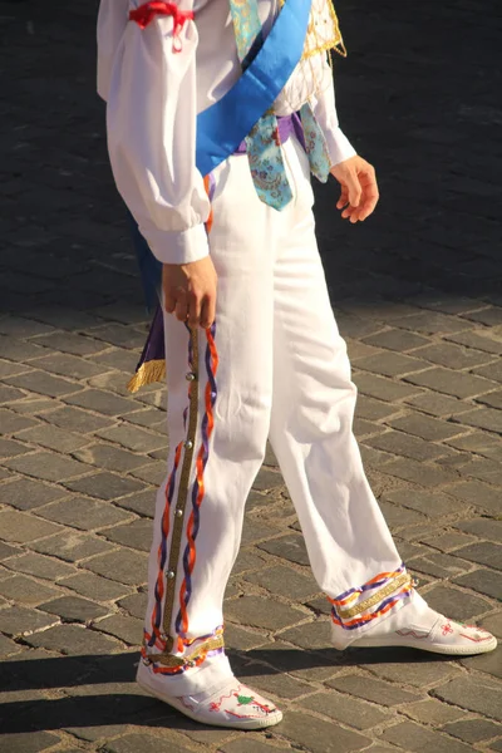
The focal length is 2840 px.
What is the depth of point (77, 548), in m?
7.684
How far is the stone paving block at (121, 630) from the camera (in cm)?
691.6
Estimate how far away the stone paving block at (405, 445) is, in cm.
886.7
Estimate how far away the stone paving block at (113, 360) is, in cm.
1009.9
